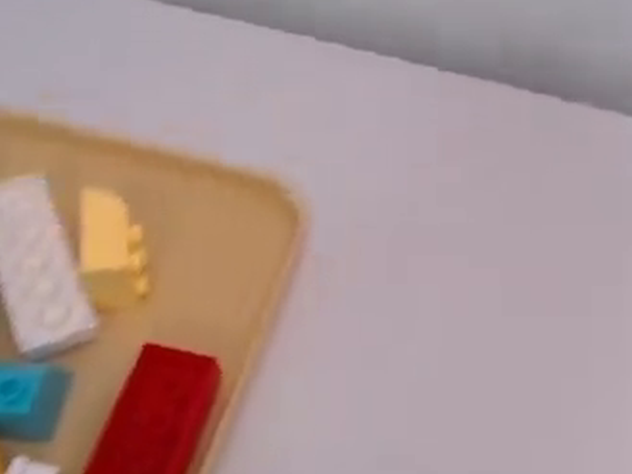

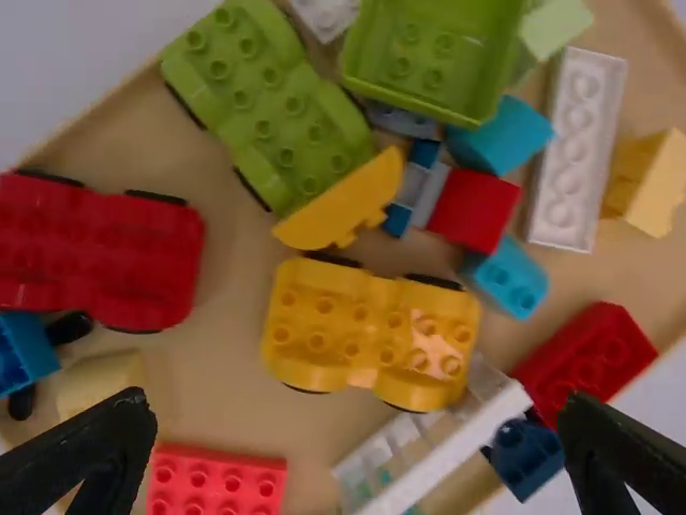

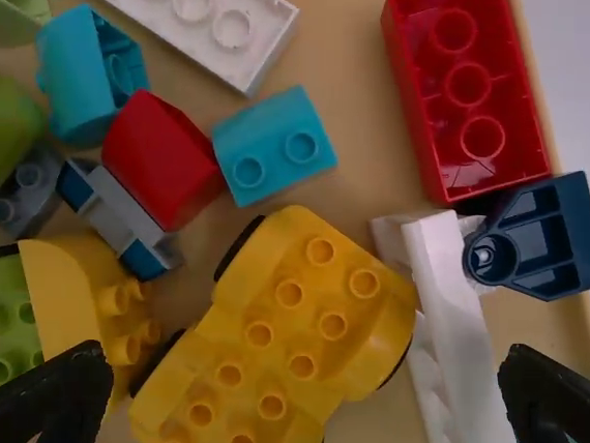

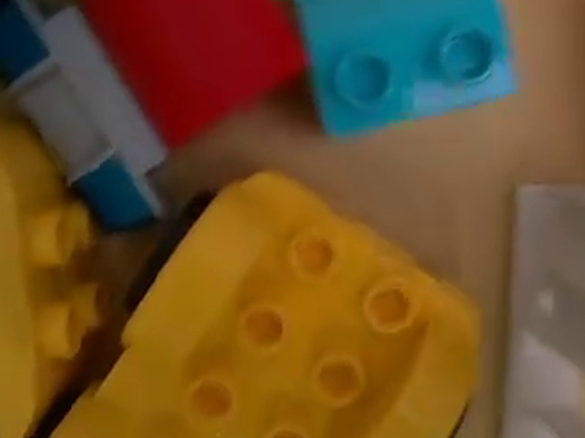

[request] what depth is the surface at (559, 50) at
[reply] 13.8 cm
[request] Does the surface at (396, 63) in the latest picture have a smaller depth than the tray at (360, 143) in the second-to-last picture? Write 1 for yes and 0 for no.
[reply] 1
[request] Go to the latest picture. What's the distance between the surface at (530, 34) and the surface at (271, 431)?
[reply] 9.2 cm
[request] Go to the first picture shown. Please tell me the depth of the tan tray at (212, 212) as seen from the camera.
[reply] 38.9 cm
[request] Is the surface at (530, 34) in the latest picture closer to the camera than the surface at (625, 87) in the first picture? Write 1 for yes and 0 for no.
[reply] 1
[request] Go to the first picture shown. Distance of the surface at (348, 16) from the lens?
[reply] 48.9 cm
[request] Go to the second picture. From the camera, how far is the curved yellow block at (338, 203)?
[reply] 17.8 cm
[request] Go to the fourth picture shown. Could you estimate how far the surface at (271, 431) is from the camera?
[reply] 12.4 cm
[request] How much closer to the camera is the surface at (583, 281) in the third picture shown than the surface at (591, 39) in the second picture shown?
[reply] 10.7 cm
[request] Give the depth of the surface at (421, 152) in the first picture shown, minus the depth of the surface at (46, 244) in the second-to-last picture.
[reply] 30.0 cm
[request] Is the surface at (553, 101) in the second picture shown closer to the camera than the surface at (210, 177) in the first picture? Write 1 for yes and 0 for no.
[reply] 1
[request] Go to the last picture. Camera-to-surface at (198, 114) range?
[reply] 12.1 cm
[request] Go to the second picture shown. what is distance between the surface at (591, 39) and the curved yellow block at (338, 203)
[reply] 16.3 cm
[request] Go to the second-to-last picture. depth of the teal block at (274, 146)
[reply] 11.7 cm
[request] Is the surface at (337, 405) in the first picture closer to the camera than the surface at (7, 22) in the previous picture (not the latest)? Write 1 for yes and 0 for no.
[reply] 0
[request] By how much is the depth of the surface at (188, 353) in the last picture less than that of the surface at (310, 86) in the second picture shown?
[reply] 6.3 cm
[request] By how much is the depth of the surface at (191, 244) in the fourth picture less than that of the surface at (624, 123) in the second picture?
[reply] 9.9 cm
